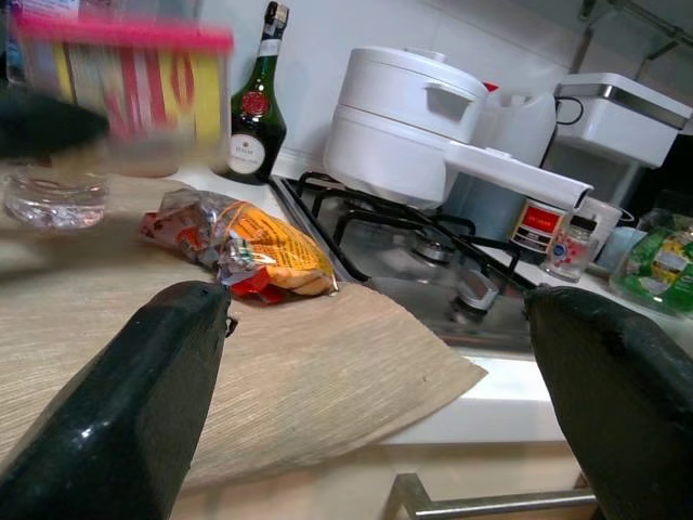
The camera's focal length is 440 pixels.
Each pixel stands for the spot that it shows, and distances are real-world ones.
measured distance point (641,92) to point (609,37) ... 6.6 inches
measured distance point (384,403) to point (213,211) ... 6.5 inches
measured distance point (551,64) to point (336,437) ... 34.2 inches
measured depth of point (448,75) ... 20.1 inches
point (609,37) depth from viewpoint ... 33.3 inches
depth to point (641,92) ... 29.9 inches
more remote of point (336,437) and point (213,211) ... point (213,211)
